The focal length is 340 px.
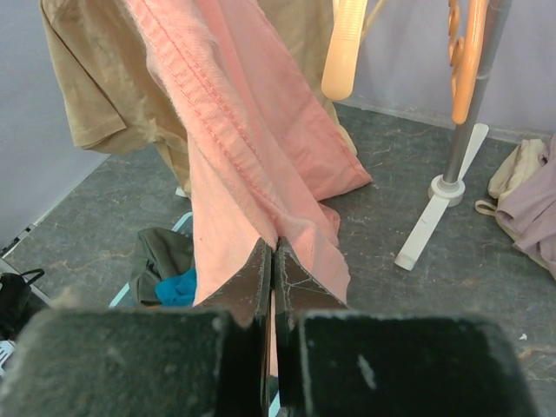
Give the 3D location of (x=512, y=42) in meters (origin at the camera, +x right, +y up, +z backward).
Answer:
(0.388, 0.277, -0.556)

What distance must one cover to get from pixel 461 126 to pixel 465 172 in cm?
18.1

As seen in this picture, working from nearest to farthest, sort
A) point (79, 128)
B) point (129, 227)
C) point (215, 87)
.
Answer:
point (215, 87) < point (79, 128) < point (129, 227)

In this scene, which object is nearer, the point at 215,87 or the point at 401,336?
the point at 401,336

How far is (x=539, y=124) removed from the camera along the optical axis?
631mm

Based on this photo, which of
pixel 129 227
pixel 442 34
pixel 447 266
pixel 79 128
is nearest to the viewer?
pixel 79 128

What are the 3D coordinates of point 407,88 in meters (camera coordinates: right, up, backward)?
(0.274, 0.256, -0.710)

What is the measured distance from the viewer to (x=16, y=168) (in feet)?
2.483

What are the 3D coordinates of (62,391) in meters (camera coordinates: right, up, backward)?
(-0.019, -0.016, -0.030)

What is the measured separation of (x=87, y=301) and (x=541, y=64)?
2.924 feet

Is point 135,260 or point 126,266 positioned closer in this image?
point 135,260

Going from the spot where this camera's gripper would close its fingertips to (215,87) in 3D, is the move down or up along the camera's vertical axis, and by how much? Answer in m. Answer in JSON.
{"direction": "up", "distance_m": 0.062}

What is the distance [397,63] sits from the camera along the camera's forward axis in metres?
0.681

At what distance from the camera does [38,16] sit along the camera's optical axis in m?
0.699

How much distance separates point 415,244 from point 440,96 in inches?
13.09

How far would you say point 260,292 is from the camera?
0.288 ft

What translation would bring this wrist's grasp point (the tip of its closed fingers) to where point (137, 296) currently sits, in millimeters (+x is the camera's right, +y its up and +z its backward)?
(-203, -110, -343)

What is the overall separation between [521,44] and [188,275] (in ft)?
2.120

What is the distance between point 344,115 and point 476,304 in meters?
0.488

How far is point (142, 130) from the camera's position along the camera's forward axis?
1.722 ft

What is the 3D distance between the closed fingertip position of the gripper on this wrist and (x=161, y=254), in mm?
409

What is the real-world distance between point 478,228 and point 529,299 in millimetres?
130

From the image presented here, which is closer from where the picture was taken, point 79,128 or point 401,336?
point 401,336

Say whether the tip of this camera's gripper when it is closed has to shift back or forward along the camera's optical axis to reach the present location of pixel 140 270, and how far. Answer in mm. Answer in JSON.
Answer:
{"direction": "forward", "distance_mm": 371}

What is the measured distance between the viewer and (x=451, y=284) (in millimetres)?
525

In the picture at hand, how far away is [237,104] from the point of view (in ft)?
0.420

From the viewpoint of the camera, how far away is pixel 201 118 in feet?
0.409
